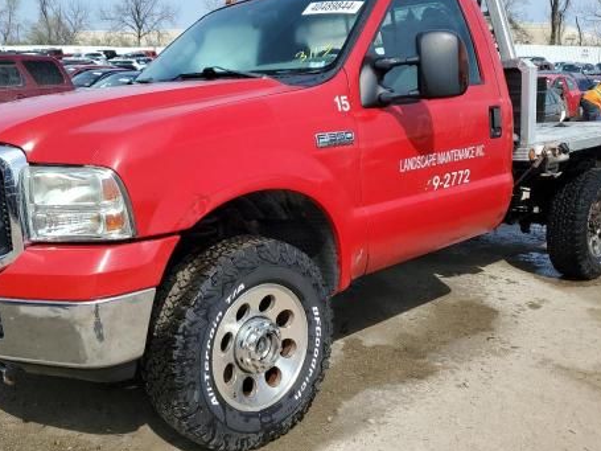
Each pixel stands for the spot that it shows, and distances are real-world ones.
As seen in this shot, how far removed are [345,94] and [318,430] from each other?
1.55 m

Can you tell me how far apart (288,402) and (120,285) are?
3.35 ft

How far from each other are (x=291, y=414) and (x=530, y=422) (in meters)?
1.12

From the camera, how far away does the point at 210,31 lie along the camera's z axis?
4.22 meters

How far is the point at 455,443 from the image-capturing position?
3.09 m

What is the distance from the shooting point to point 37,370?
2648mm

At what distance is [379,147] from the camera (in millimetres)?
3449

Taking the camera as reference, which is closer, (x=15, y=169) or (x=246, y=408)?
(x=15, y=169)

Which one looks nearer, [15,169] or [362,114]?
[15,169]

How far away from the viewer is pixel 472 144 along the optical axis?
4.07 meters

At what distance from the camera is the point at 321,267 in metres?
3.44

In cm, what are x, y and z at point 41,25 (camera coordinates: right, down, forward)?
(-2749, -2118, 7362)

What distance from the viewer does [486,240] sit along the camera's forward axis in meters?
6.96

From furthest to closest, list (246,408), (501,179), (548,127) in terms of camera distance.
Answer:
(548,127), (501,179), (246,408)

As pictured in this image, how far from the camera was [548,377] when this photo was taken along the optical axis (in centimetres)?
376

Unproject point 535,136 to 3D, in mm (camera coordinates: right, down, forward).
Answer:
(1598, -603, 4820)

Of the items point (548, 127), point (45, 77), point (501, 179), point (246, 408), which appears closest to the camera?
point (246, 408)

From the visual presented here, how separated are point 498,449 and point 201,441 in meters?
1.27

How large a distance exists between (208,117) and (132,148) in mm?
383

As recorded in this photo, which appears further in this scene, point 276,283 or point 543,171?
point 543,171

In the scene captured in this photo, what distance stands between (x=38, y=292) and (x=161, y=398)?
647 mm

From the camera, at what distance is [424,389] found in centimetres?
363

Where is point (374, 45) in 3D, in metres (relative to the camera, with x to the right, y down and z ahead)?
(0.37, -0.91, 3.56)
